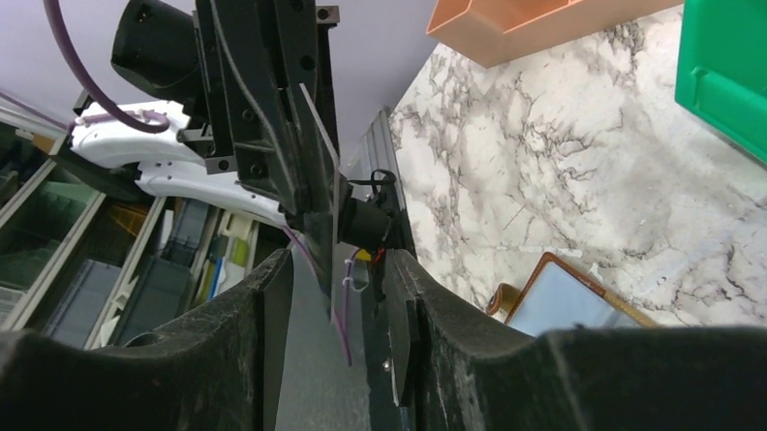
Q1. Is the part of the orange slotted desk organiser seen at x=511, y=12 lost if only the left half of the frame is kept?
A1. yes

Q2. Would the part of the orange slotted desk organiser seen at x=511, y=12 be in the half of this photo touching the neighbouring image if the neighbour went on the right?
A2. yes

